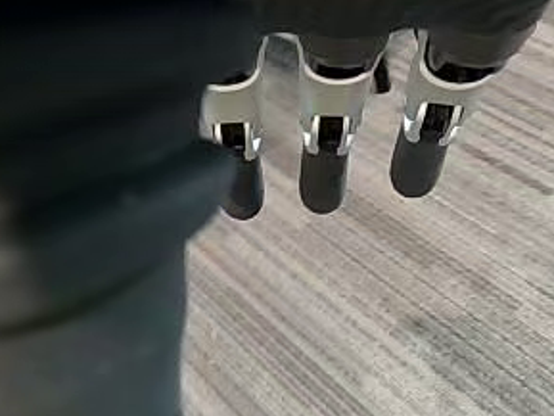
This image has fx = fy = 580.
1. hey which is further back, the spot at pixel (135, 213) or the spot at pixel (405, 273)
The spot at pixel (405, 273).
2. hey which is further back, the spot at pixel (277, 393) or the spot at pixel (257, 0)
The spot at pixel (277, 393).
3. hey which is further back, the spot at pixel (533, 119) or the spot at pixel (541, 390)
The spot at pixel (533, 119).
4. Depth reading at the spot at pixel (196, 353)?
662 millimeters.
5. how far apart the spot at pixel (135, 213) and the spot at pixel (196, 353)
633 millimeters.
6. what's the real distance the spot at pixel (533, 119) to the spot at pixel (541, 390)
290 millimeters.
